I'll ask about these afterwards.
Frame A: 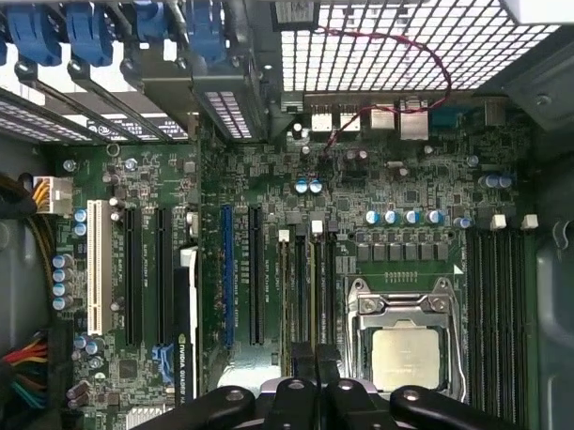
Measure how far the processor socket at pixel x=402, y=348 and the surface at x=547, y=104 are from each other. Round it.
approx. 16 centimetres
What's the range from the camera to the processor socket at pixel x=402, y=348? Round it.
approx. 24 centimetres
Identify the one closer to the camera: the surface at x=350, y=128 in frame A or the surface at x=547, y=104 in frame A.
the surface at x=547, y=104 in frame A
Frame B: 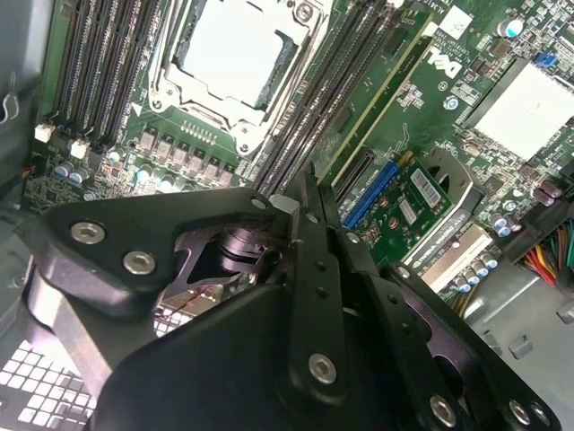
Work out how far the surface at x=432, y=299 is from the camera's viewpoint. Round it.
approx. 11 centimetres
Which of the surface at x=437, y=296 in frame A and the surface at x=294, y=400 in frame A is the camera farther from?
the surface at x=437, y=296 in frame A
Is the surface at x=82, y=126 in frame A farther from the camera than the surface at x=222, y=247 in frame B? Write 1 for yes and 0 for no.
1
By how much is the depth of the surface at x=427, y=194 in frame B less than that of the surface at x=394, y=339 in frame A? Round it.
6 centimetres
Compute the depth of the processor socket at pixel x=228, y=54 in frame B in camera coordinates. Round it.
approx. 18 centimetres
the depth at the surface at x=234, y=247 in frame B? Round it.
approx. 11 centimetres
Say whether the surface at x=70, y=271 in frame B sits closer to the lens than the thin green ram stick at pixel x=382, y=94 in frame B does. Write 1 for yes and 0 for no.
1
